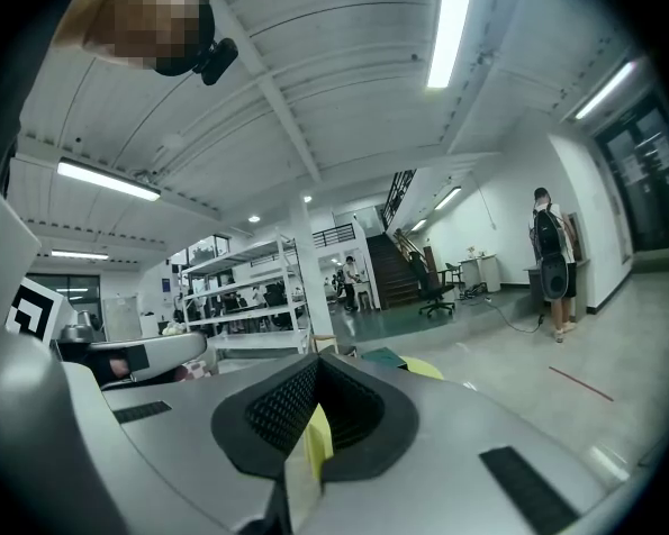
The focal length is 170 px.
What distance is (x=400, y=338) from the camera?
2023 millimetres

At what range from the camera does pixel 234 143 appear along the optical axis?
135.0 cm

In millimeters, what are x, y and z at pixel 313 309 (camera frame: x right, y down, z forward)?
(-281, 562, 2197)

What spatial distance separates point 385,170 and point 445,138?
0.993 m

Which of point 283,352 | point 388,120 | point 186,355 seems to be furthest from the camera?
point 283,352

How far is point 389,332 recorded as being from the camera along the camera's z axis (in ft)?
7.420

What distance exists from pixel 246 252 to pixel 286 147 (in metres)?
1.336

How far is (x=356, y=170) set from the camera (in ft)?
7.068

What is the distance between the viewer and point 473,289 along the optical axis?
2953mm

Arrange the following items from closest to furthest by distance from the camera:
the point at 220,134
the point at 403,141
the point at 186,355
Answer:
the point at 186,355 < the point at 220,134 < the point at 403,141

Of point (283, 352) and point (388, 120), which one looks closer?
point (388, 120)

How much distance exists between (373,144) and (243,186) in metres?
1.861

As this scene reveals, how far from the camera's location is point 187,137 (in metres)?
1.025

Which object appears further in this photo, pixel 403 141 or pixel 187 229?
pixel 187 229

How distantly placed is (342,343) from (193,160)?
9.559 feet

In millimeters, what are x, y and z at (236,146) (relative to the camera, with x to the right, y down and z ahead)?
(-1015, -1284, 1399)

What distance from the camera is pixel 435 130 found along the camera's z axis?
5.532 ft

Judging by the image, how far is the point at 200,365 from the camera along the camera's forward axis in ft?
3.318

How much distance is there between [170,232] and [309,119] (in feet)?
10.418

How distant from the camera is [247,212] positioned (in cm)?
238.1

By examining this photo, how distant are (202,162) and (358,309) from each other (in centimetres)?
414.2

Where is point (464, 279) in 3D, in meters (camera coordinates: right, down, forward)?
(2.932, 0.262, 3.310)

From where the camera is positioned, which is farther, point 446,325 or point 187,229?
point 187,229
